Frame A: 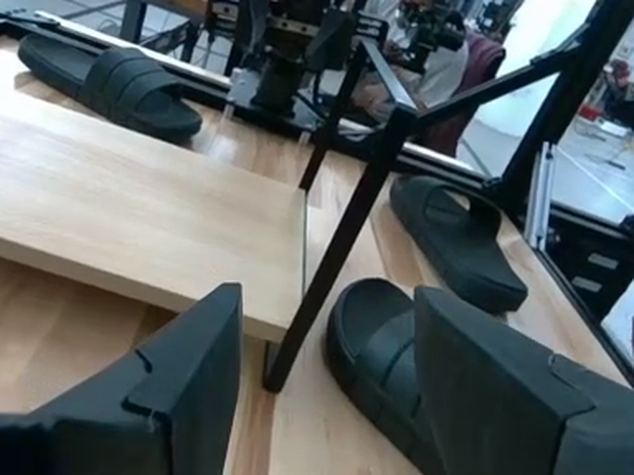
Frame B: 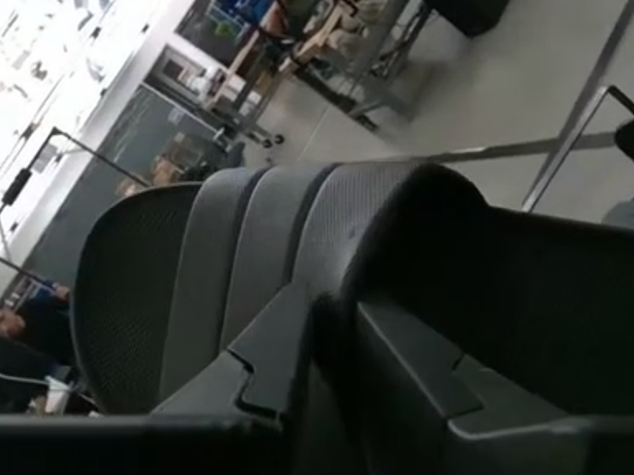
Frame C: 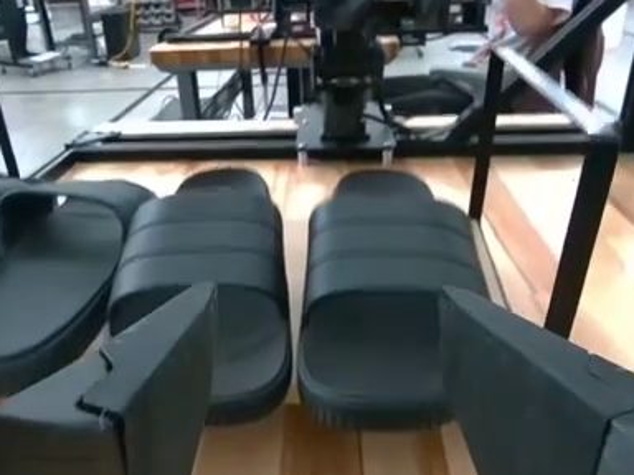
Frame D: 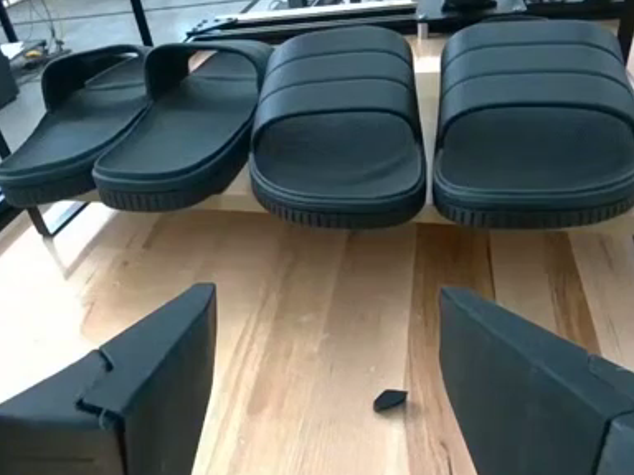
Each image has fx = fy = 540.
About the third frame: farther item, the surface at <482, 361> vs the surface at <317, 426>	The surface at <317, 426>
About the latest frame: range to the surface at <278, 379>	26 centimeters
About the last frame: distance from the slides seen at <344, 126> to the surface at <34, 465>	27 centimeters
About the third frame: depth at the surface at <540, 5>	49 centimeters
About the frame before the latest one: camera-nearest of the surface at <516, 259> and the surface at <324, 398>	The surface at <324, 398>
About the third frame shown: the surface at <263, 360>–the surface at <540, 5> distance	43 centimeters
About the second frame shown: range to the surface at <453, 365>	7 centimeters
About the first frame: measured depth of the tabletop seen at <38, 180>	33 centimeters
